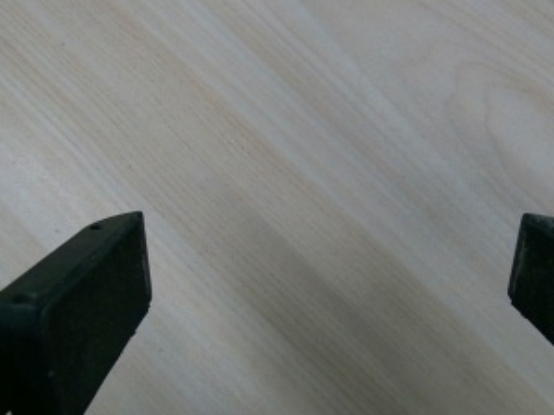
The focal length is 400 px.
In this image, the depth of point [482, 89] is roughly 5 inches.
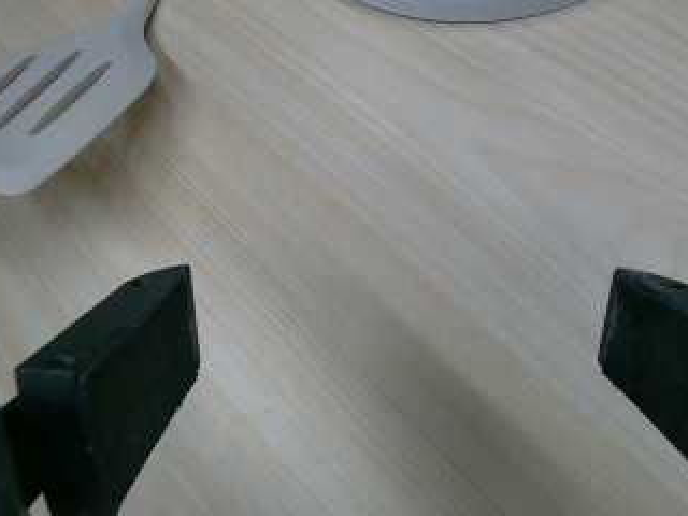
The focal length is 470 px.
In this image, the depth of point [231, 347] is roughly 7 inches.
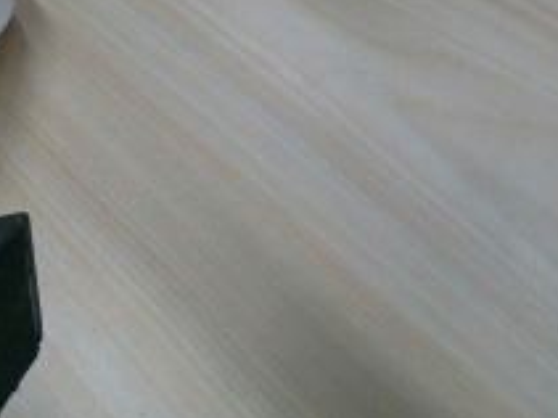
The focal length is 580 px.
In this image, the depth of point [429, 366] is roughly 6 inches.
